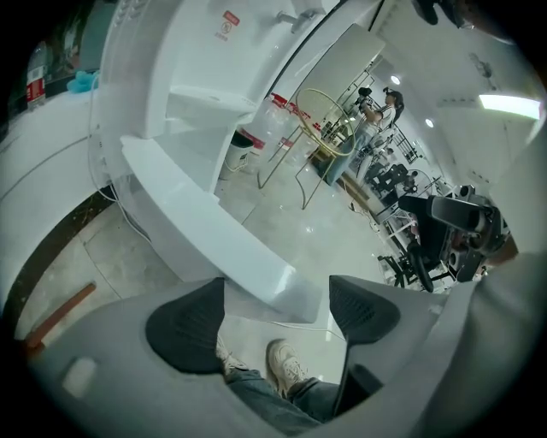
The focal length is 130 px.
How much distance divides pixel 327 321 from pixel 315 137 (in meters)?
0.976

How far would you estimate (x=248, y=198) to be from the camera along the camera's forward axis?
2.418 ft

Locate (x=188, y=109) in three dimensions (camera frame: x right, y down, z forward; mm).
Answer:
(-111, -138, 119)

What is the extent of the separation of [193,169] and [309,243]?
73.8 centimetres

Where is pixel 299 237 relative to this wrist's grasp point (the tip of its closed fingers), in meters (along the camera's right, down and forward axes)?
(0.143, 0.072, 0.673)

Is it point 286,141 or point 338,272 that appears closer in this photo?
point 338,272

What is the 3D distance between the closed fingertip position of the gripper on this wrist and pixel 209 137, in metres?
0.440

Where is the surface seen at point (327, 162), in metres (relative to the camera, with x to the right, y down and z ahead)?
(0.813, -0.851, 1.830)

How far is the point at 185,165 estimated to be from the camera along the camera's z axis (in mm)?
423

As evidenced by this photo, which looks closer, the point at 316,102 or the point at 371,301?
the point at 371,301

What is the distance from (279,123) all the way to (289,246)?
69.5 cm

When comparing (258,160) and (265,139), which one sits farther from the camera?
(258,160)

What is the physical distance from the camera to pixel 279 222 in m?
0.763

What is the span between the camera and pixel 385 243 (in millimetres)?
1981

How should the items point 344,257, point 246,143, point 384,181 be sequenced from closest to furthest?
1. point 246,143
2. point 344,257
3. point 384,181

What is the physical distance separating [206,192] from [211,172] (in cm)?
10.6

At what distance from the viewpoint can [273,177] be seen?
1032 millimetres

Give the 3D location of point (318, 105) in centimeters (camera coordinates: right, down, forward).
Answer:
(48.0, -123.9, 113.3)

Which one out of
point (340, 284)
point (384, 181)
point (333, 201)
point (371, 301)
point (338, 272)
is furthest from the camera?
point (384, 181)

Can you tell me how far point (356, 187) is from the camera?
238.8 centimetres

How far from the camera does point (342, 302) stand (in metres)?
0.066

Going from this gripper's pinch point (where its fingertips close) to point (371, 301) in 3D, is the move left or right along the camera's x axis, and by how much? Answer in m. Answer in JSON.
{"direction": "right", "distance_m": 0.036}

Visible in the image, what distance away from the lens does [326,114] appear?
116.8 centimetres

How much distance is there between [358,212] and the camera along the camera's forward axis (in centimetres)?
191.7

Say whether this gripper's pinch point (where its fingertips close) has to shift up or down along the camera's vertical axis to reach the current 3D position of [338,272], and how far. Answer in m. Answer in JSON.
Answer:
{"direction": "down", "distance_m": 0.324}

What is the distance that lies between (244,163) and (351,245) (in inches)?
45.51

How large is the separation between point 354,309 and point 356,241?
1.455 m
